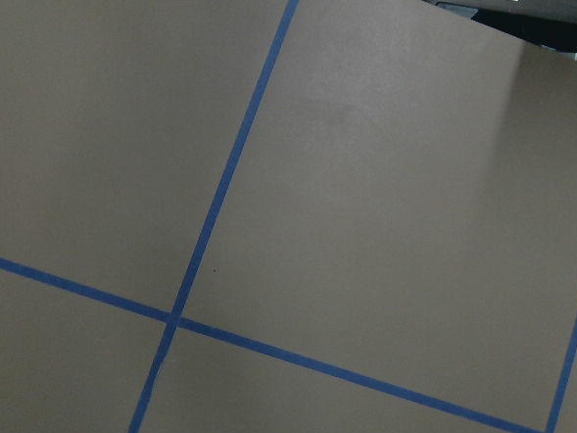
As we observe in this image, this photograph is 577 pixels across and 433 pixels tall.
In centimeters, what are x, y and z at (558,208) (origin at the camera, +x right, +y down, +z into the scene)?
(29.0, -0.9, 48.3)

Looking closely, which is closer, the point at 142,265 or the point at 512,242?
the point at 142,265

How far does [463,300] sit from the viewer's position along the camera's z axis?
46.5cm

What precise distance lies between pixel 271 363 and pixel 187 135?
24.0 cm

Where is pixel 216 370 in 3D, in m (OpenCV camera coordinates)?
(-0.069, 0.149, 0.437)

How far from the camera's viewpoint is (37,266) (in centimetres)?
42.9

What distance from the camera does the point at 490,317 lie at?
466mm

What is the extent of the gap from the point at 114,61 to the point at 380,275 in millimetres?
343

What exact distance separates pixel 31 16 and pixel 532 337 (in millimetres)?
602

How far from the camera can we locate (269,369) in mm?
441

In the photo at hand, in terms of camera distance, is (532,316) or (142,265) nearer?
(142,265)

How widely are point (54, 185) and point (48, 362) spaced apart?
16.7cm

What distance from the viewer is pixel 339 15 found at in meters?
0.478

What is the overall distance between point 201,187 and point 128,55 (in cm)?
15.1

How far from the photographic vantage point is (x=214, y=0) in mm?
466

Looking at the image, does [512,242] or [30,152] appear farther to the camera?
[512,242]

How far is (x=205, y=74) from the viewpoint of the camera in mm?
459

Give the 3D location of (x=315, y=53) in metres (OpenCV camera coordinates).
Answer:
(0.029, -0.170, 0.472)

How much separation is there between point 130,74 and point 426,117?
306mm

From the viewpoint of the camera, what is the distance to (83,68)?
1.471 ft

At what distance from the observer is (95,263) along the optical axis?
43.4 centimetres
